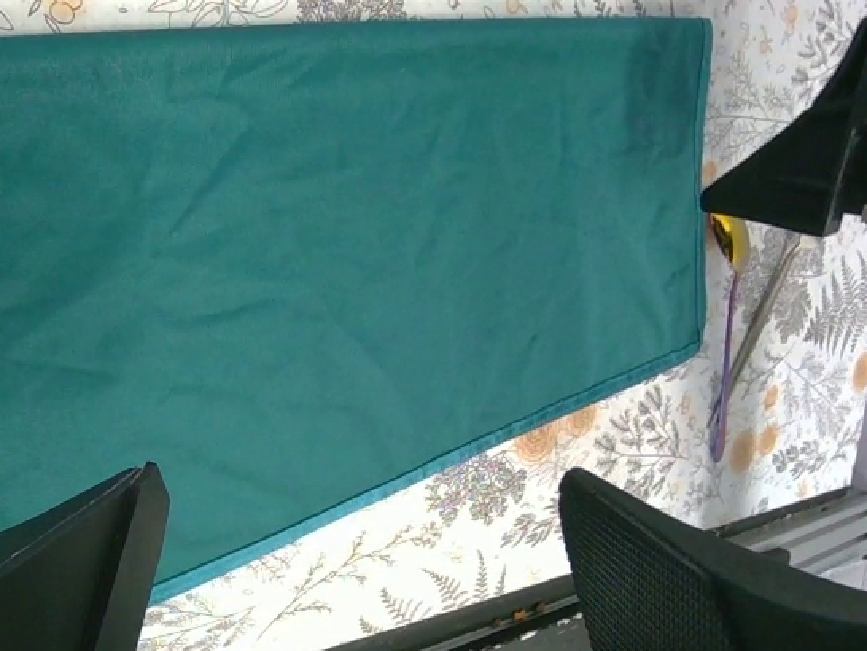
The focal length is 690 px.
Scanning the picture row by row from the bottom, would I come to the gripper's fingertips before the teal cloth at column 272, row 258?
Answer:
yes
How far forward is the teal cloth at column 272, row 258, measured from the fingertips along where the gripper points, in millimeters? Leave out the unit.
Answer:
165
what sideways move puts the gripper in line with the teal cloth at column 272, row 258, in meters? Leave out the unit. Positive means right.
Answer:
-0.041
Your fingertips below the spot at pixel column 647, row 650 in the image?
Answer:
no
